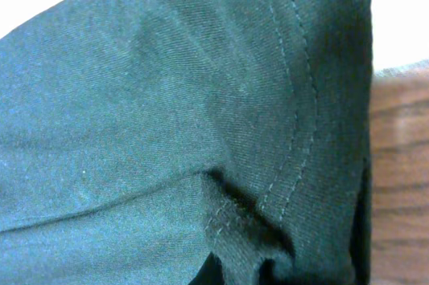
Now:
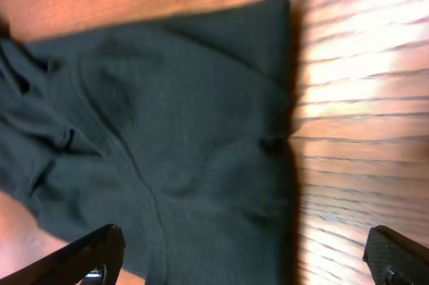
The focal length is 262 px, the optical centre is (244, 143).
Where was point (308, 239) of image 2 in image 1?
out of view
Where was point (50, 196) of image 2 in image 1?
out of view
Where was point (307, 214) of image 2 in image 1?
out of view
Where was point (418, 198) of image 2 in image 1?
out of view
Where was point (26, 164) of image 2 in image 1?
out of view
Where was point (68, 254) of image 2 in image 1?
on the gripper
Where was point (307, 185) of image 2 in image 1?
out of view
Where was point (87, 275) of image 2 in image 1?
on the gripper
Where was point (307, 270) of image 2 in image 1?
out of view
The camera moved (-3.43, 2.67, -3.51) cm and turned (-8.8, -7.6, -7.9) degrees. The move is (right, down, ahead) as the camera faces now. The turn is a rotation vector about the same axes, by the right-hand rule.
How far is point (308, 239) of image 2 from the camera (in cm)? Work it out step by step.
Match in image 1: out of view, so can't triangulate
Depth by eye ≈ 15.9 cm
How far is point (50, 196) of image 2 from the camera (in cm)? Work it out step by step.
Match in image 1: out of view, so can't triangulate
Depth by eye ≈ 29.1 cm
